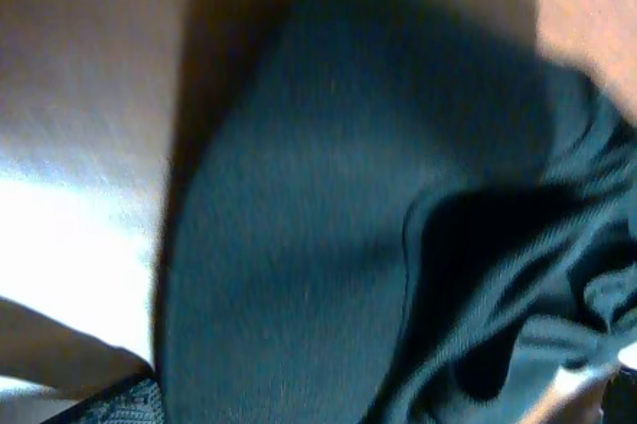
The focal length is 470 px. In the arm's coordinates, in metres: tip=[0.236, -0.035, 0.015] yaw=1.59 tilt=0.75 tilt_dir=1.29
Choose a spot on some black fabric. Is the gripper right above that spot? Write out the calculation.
Black fabric: at (324, 351)
Spot straight below the gripper: (305, 324)
Gap right in the picture ≈ 0.004 m
Gap up in the picture ≈ -0.011 m
Picture right, in the arm's axes = (cos(yaw), sin(yaw)) = (cos(1.59), sin(1.59)) = (-0.019, 1.000)
Picture up, in the arm's axes = (-sin(yaw), cos(yaw)) = (-1.000, -0.019)
Move = gap right × picture right + gap up × picture up = 0.004 × (-0.019, 1.000) + (-0.011) × (-1.000, -0.019) = (0.011, 0.004) m
Goal = tip + move = (0.236, -0.035) + (0.011, 0.004) = (0.247, -0.031) m
Length of the move = √(0.011² + 0.004²) = 0.012 m
Lined up (within 0.02 m)? 0.012 < 0.02, so yes
